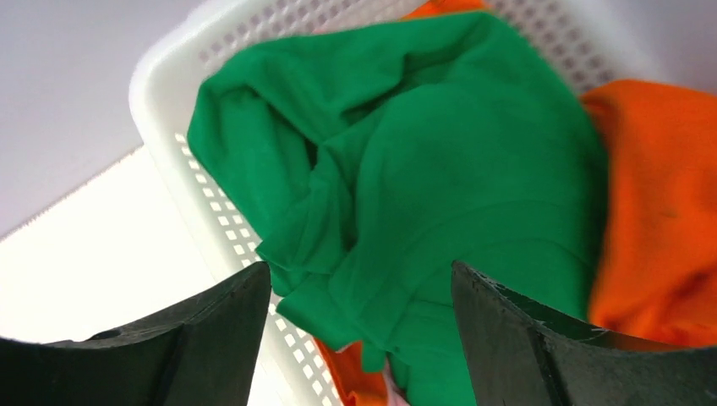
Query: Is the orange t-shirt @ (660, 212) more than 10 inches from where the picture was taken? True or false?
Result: False.
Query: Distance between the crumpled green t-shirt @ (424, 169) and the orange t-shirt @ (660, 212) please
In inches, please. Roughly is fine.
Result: 4 inches.
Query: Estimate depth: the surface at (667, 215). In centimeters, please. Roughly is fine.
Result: 16 centimeters.
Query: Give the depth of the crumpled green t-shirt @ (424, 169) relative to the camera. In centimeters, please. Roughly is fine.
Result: 19 centimeters.
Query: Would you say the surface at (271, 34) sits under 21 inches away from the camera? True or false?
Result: True.
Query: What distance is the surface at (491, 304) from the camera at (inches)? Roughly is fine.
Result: 4 inches.
